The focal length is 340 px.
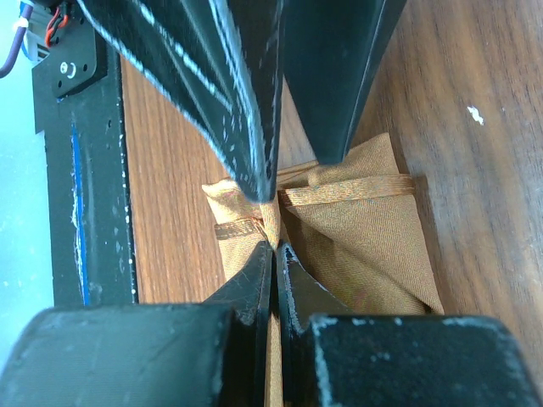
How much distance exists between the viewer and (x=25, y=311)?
32.4 cm

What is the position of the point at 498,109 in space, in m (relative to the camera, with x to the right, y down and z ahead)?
(0.086, -0.039, 0.129)

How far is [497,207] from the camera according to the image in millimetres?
129

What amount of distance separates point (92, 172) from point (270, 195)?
22.5 centimetres

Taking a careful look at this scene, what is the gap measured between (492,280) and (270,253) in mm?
88

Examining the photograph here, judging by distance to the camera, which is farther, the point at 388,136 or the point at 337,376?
the point at 388,136

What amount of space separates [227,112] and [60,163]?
271 mm

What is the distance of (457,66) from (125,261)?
0.241m

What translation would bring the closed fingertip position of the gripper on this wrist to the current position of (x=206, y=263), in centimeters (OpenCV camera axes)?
(-4.3, 1.6, 6.0)

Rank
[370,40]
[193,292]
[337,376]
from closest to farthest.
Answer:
[337,376], [370,40], [193,292]

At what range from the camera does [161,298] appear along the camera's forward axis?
9.08 inches

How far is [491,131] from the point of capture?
0.131 metres

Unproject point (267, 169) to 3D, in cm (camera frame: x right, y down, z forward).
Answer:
(-0.3, -1.2, 9.8)

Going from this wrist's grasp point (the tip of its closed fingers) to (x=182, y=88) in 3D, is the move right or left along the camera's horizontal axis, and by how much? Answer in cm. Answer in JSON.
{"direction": "left", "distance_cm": 2.8}

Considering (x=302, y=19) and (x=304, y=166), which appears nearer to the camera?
(x=302, y=19)

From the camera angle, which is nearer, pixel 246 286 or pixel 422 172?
pixel 246 286

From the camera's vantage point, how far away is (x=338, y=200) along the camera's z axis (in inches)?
5.25

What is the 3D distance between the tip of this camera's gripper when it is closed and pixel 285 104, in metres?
0.080

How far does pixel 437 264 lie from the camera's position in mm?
140

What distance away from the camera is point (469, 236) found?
0.440ft

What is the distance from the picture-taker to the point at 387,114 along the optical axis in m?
0.152

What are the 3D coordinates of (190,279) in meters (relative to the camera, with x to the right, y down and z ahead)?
(-0.057, 0.046, 0.216)

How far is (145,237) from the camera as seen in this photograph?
24.0 cm

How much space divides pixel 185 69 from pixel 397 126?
9.6 centimetres

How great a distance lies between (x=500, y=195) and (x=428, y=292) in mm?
47

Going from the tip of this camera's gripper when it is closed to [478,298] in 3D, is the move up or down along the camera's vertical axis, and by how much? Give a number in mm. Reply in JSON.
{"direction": "down", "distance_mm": 18}

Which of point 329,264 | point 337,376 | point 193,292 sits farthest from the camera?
point 193,292
